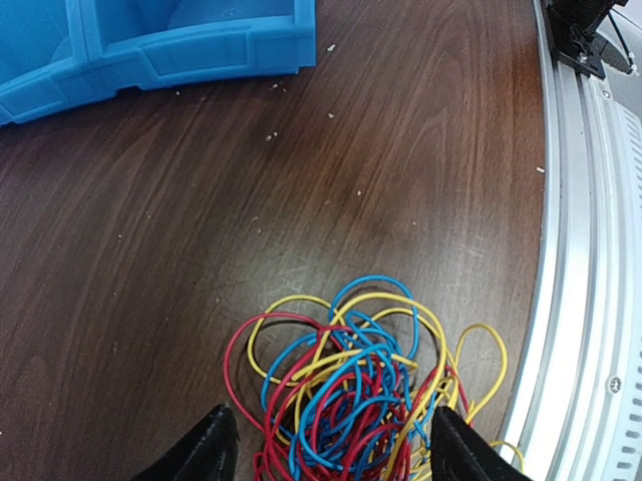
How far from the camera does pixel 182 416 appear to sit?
0.15 meters

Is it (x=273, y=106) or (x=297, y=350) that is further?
(x=273, y=106)

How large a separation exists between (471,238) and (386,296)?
0.208 ft

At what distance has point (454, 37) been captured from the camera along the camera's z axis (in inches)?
9.88

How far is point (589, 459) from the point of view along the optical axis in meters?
0.14

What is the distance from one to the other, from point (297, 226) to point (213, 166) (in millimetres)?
68

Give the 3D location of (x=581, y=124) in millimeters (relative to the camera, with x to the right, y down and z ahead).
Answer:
(219, -109, 223)

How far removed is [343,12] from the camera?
0.26 meters

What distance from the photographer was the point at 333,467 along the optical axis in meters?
0.12

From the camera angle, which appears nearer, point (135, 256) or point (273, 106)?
point (135, 256)

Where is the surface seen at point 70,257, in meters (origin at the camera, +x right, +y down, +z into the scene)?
(-0.166, 0.004, 0.174)

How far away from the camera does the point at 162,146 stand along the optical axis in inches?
7.91

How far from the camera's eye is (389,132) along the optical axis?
20.8cm

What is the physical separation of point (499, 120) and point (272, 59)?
16.7 centimetres

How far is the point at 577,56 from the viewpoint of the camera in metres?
0.25

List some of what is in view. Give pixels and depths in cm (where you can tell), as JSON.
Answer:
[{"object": "cables", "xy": [351, 387]}, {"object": "blue bin", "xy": [149, 54], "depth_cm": 16.9}, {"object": "aluminium rail", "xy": [592, 301], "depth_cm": 17.3}]

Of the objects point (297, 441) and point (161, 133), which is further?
point (161, 133)

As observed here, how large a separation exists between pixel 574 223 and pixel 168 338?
26.4 cm
